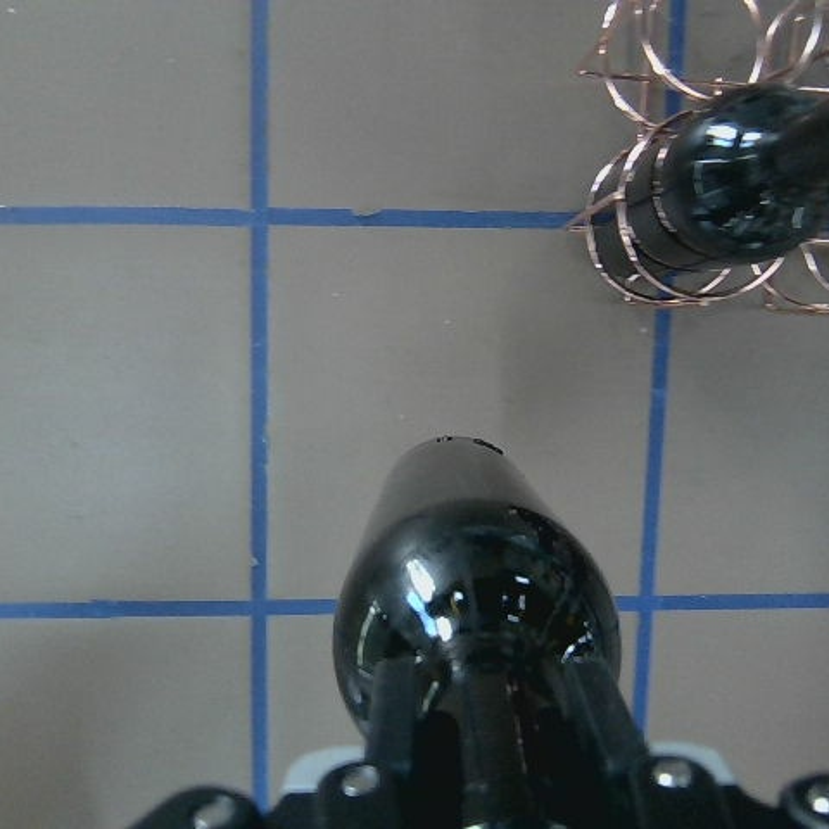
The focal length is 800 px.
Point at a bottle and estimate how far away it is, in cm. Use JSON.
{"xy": [733, 189], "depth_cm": 30.7}
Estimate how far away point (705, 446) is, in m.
0.502
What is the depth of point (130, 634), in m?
0.496
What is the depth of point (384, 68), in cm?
46.3
